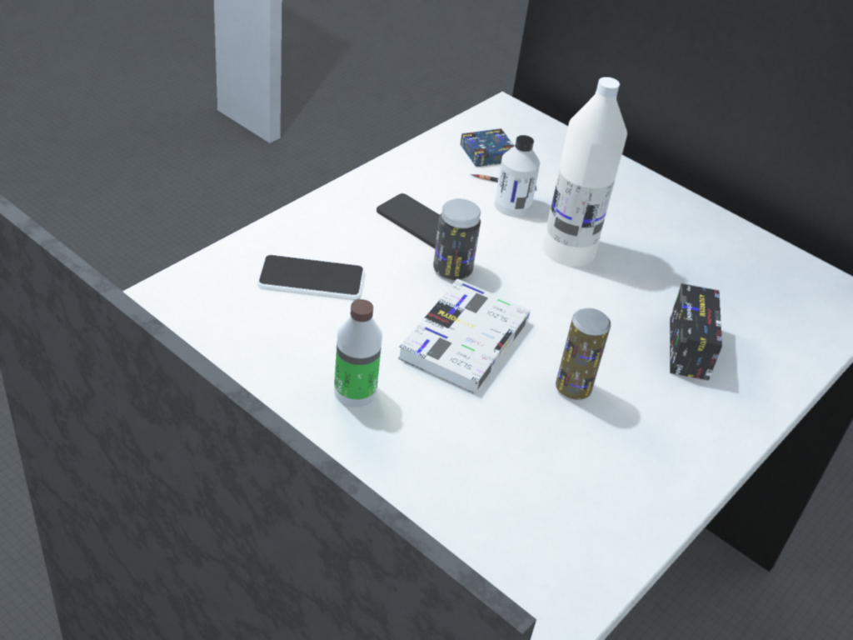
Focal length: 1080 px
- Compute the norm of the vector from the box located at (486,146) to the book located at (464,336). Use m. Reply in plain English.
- The distance from the box located at (486,146) to the book located at (464,336) is 0.51 metres.
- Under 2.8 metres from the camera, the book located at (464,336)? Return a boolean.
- true
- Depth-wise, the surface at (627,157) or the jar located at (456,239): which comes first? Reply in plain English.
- When the surface at (627,157) and the jar located at (456,239) are compared by distance to the camera, the closer is the jar located at (456,239).
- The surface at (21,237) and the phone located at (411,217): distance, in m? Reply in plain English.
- The 3D distance between the surface at (21,237) and the phone located at (411,217) comes to 0.71 metres.
